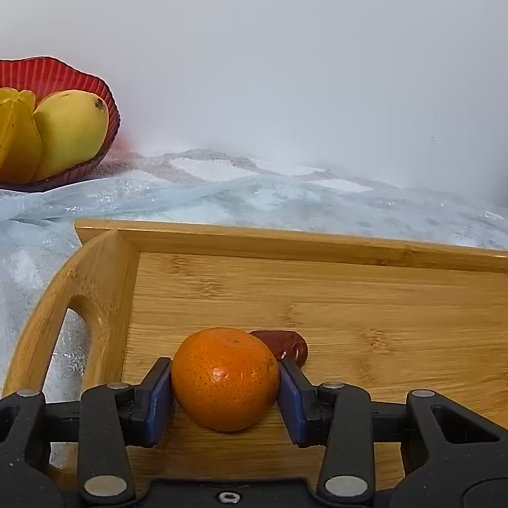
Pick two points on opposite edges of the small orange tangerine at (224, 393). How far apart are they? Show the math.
Actual size ~ 3.7 cm
Edges: (224, 327), (224, 431)
Size in pixels = 431 - 327 = 104 px
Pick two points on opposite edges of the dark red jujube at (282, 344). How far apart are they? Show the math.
Actual size ~ 2.8 cm
Edges: (250, 333), (307, 353)
Size in pixels = sqrt((307 - 250)**2 + (353 - 333)**2) = 60 px
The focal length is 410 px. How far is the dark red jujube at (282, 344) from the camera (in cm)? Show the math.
Distance from the camera = focal length * actual size / size in pixels = 410 * 2.8 / 60 = 19.1 cm
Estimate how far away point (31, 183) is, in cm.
33.9
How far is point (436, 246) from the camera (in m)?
0.28
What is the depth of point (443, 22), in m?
0.47
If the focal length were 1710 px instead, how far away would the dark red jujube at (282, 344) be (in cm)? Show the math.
Distance from the camera = focal length * actual size / size in pixels = 1710 * 2.8 / 60 = 79.8 cm
